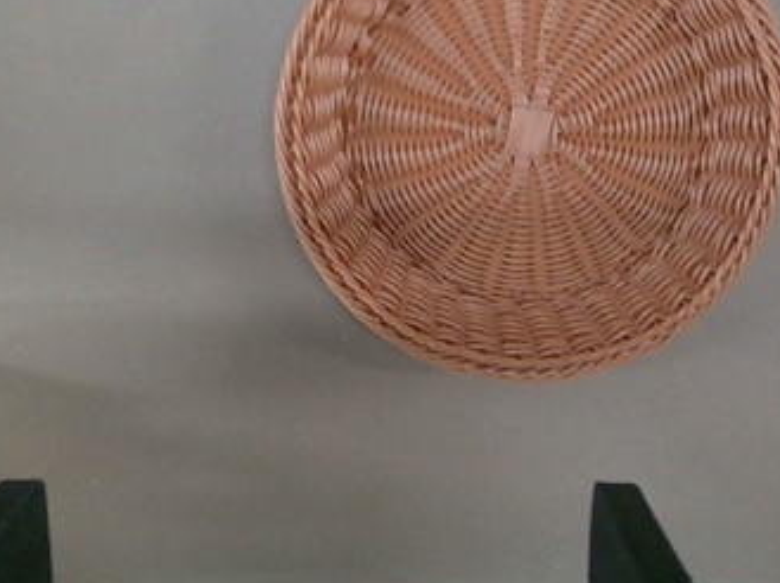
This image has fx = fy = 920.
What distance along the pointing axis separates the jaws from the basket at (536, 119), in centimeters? 40.8 centimeters
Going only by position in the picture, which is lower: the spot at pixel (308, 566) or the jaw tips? the spot at pixel (308, 566)
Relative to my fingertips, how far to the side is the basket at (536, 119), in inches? right 4.0 inches
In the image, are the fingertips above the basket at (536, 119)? no
